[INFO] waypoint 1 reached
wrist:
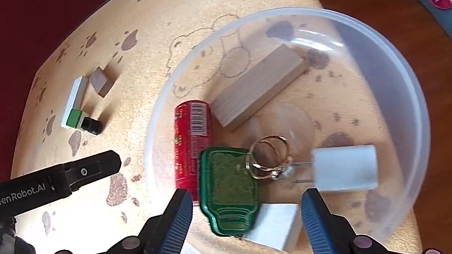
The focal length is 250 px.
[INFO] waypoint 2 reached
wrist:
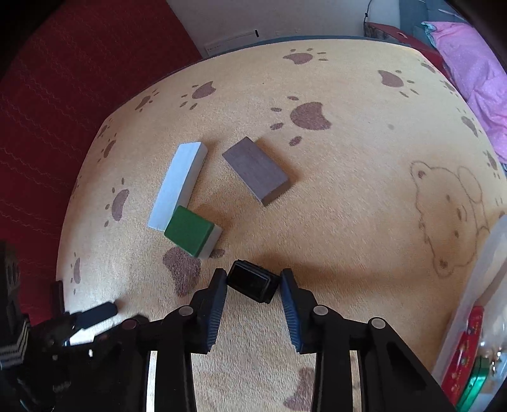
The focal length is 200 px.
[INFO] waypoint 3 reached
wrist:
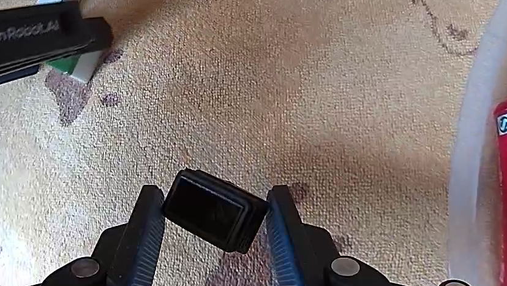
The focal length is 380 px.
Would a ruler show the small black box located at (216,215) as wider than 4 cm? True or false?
false

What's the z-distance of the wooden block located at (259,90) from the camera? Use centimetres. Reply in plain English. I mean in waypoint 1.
The wooden block located at (259,90) sits about 21.1 cm away.

